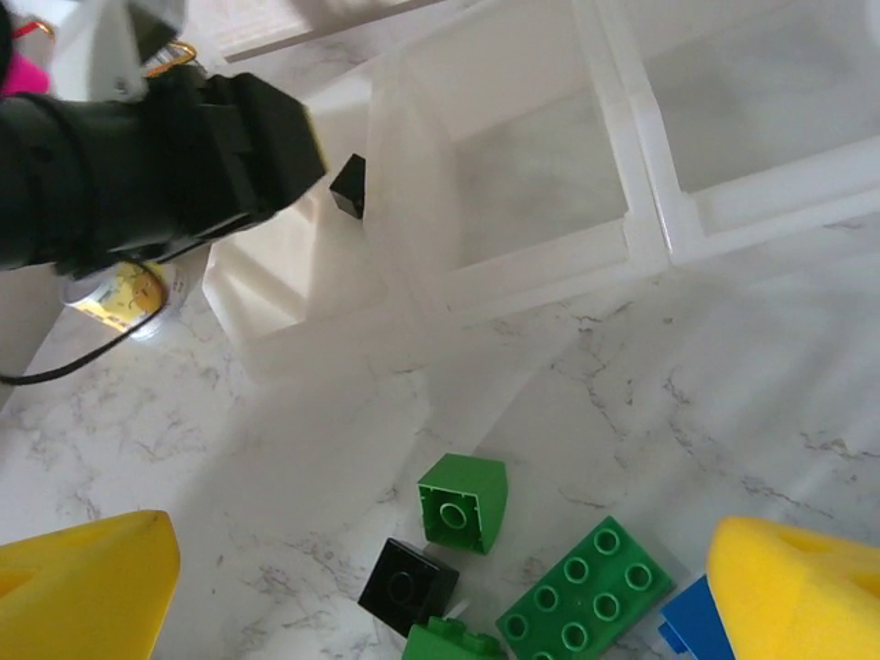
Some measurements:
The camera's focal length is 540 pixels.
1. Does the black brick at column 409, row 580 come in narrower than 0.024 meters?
no
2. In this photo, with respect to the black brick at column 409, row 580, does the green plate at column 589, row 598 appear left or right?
right
